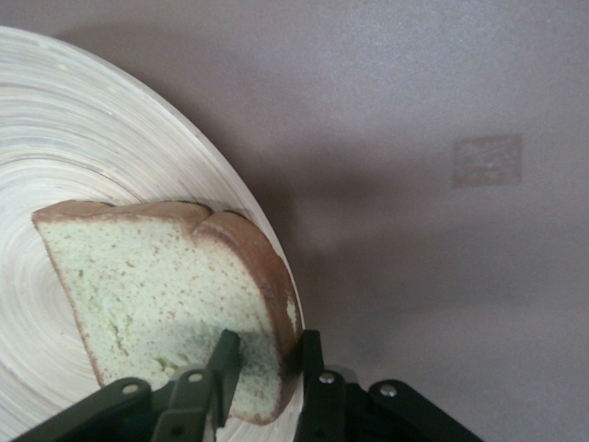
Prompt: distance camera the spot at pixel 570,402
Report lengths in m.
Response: About 0.189 m.

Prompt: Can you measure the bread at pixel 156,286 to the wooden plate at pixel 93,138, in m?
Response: It's about 0.081 m.

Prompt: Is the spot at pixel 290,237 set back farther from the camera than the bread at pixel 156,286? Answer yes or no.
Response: Yes

